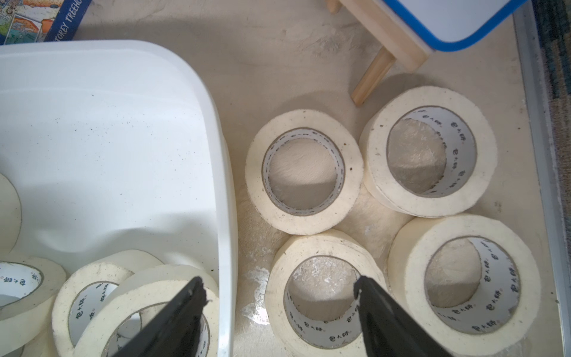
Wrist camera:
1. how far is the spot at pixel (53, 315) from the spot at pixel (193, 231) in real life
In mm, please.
About 154 mm, straight-line.
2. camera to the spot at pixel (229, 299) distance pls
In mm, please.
I'd say 141 mm.
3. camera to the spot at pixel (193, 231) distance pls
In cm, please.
Estimated at 23.7 cm.
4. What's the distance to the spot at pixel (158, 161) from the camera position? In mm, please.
Somewhere near 243 mm.
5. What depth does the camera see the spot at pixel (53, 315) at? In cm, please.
Around 20.7 cm.
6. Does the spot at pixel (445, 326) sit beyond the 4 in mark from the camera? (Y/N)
Y
